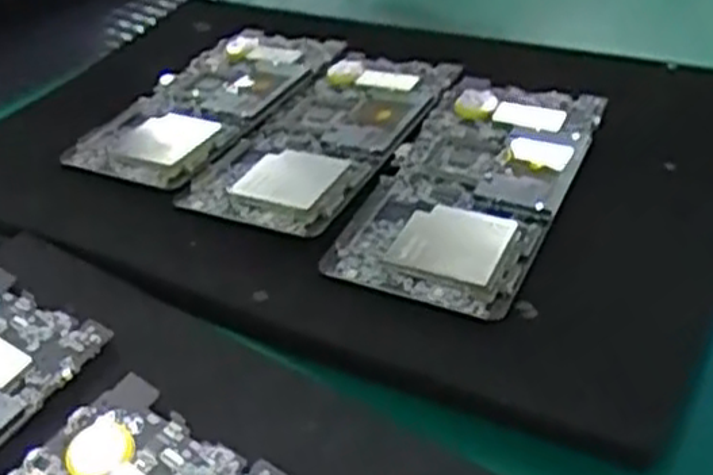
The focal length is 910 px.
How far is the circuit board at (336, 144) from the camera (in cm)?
41.0
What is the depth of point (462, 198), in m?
0.359
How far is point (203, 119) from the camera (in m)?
0.443
